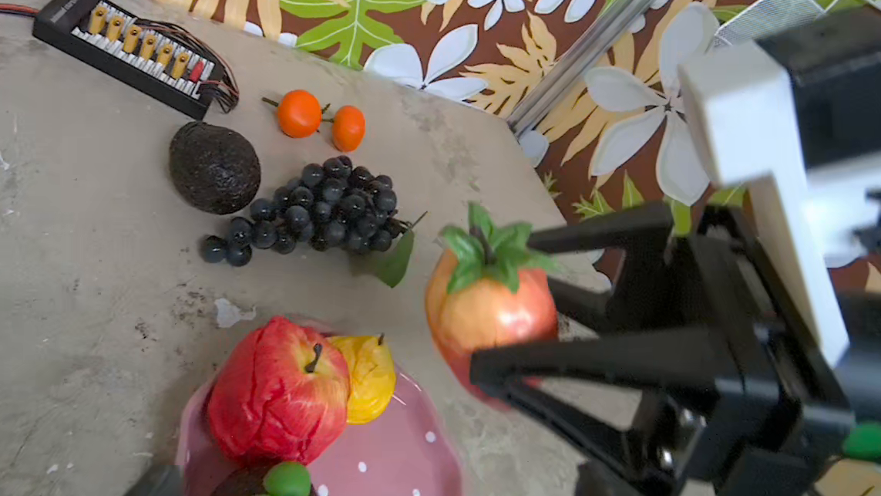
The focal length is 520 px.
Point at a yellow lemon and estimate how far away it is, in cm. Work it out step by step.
Pixel: (367, 376)
Edge pixels: (358, 336), (376, 418)
Span in pixels = sqrt((376 - 358)^2 + (418 - 336)^2) = 84 px
Actual span: about 4.9 cm
Depth = focal length * actual span / span in pixels = 520 * 4.9 / 84 = 30.3 cm
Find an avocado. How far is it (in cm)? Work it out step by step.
Pixel: (213, 169)
Edge pixels: (169, 157), (261, 181)
Span in pixels = sqrt((261 - 169)^2 + (181 - 157)^2) = 95 px
Actual span: about 6.5 cm
Depth = focal length * actual span / span in pixels = 520 * 6.5 / 95 = 35.6 cm
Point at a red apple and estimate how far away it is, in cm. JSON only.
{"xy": [277, 393], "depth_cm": 25.6}
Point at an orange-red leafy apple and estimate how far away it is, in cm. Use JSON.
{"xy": [489, 304], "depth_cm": 18.9}
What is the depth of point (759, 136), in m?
0.139
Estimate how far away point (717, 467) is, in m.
0.162
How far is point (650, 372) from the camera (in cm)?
15.8
